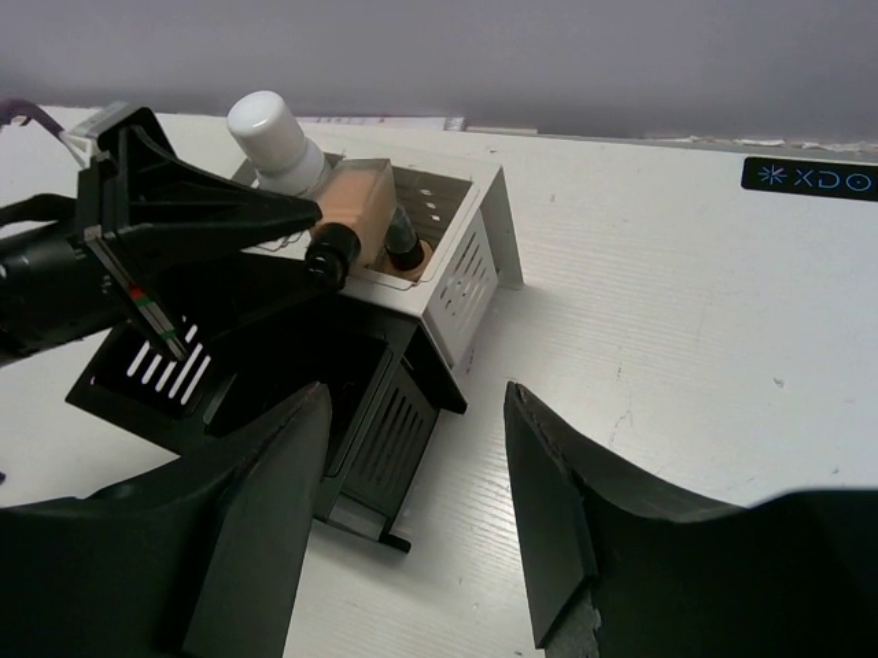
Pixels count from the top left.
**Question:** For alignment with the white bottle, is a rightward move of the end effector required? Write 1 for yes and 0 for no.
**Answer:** 0

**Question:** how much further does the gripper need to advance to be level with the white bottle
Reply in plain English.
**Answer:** The forward distance from the fingertips along the gripper's axis to the white bottle is 7.6 in.

